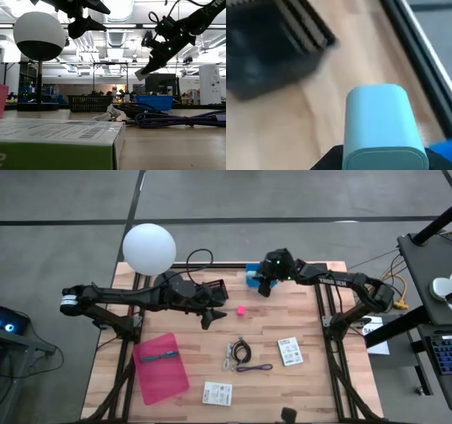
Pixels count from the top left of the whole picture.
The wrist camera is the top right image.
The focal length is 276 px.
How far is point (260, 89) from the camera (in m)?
0.254
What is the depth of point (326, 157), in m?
0.093
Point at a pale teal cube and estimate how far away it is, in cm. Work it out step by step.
Pixel: (381, 162)
Edges: (342, 162), (427, 159)
Apparent span = √((427 - 342)² + (162 - 159)²) = 85 px
Real span ≈ 2.5 cm
Depth = focal length × real span / apparent span = 276 × 2.5 / 85 = 8.1 cm
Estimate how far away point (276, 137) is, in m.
0.254
